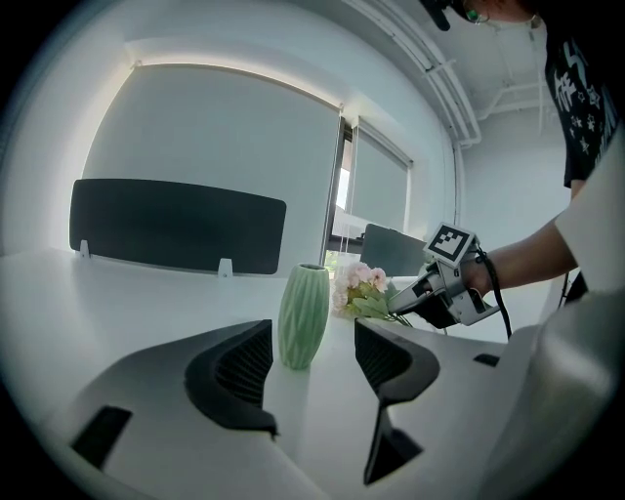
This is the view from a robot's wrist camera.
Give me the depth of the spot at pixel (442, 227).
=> approximately 19.8 cm
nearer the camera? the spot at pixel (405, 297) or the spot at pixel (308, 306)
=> the spot at pixel (308, 306)
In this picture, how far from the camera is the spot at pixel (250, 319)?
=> approximately 22.8 cm
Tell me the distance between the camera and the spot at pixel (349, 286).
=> approximately 32.9 cm
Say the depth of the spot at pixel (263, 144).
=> approximately 54.0 cm
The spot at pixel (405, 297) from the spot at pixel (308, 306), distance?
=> approximately 19.2 cm
